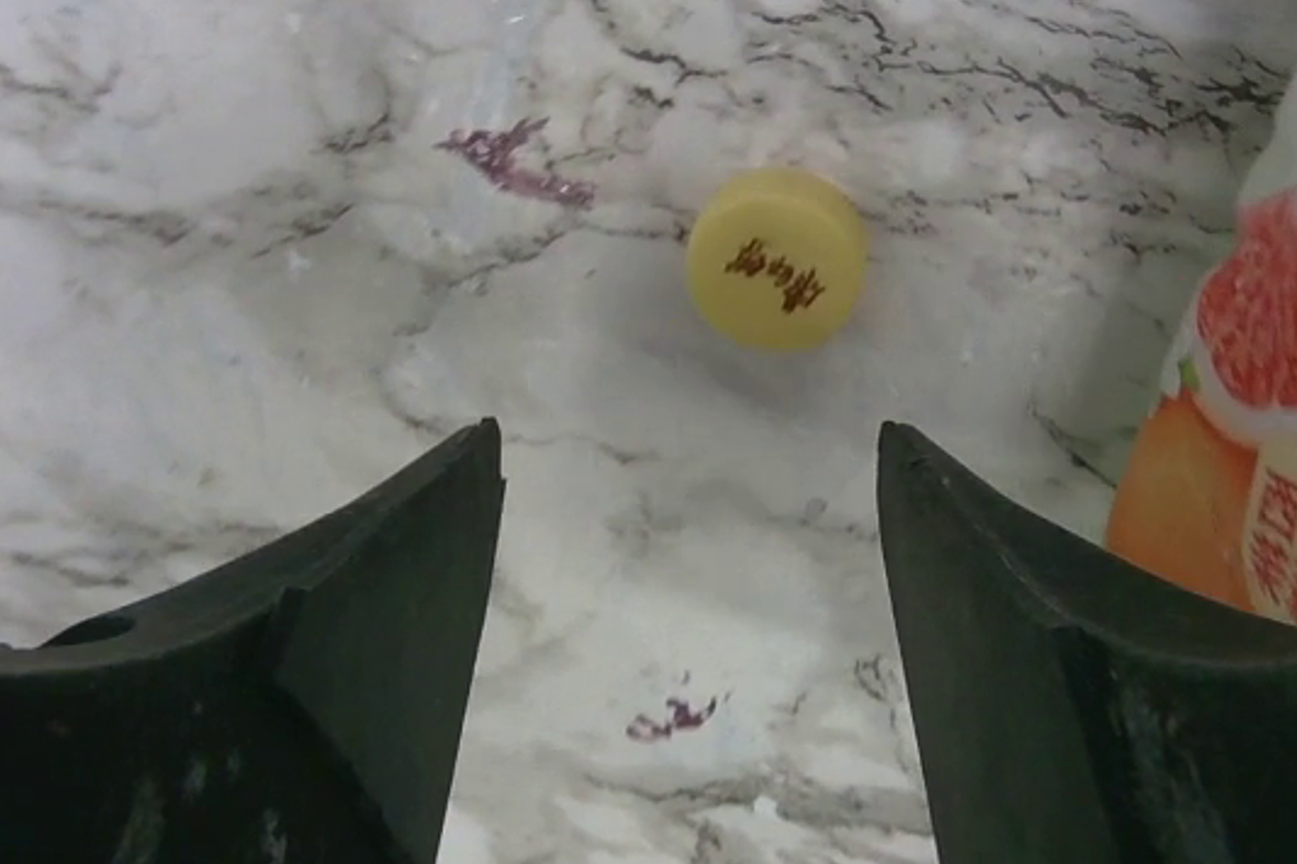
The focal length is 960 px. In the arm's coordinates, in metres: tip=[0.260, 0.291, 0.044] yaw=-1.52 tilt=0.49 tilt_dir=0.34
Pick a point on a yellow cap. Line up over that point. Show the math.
Yellow cap: at (777, 244)
Spot straight below the gripper: (718, 359)
Gap right in the picture ≈ 0.012 m
Gap up in the picture ≈ 0.027 m
Picture right, in the arm's axes = (cos(yaw), sin(yaw)) = (cos(-1.52), sin(-1.52)) = (0.051, -0.999)
Picture up, in the arm's axes = (-sin(yaw), cos(yaw)) = (0.999, 0.051)
Move = gap right · picture right + gap up · picture up = 0.012 · (0.051, -0.999) + 0.027 · (0.999, 0.051) = (0.028, -0.011) m
Goal = tip + move = (0.260, 0.291) + (0.028, -0.011) = (0.288, 0.280) m
Length of the move = √(0.028² + (-0.011)²) = 0.030 m
Already lined up (within 0.02 m)? 0.030 ≥ 0.02, so no
